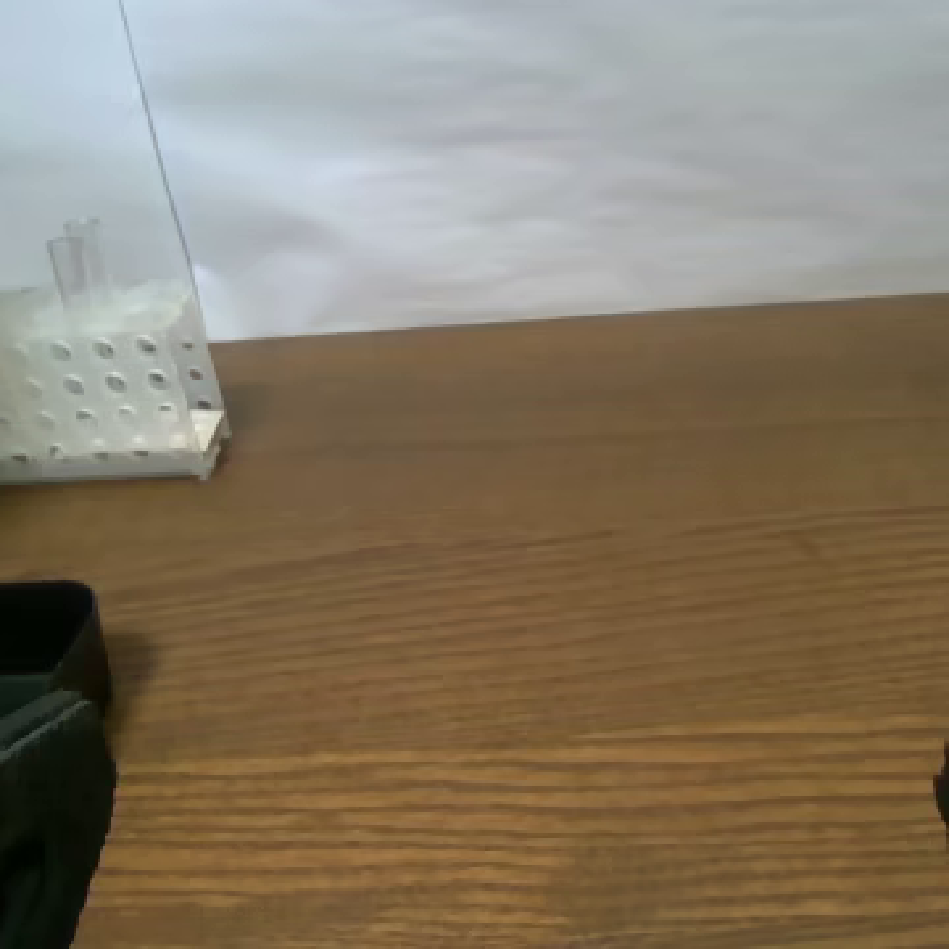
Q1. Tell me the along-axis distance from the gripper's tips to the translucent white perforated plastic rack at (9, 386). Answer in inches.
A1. 13.3 in or so.

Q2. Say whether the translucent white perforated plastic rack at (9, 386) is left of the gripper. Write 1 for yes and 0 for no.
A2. 1

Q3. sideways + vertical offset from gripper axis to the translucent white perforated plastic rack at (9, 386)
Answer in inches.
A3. Go 10.7 in to the left and 3.7 in down.

